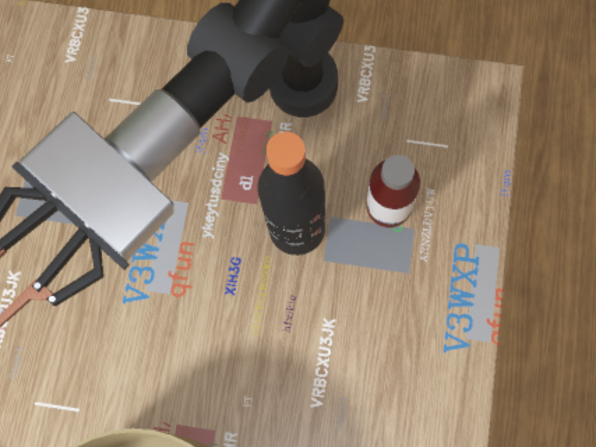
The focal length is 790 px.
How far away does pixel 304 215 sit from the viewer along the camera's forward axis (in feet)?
2.270

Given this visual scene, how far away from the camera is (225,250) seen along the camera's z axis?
2.722 feet

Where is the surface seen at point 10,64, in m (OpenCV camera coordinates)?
(-0.324, -0.179, 0.897)

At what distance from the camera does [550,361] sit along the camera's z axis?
1.597 m

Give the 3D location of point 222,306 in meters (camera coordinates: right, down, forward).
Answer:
(-0.078, 0.086, 0.814)

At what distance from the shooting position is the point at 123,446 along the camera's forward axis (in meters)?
0.777

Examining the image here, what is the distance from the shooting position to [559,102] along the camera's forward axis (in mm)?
1747

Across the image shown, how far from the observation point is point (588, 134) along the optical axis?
1.724 meters

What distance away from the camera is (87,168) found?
604mm

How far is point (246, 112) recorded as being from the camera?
871mm

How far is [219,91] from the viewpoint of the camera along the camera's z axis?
0.638 m
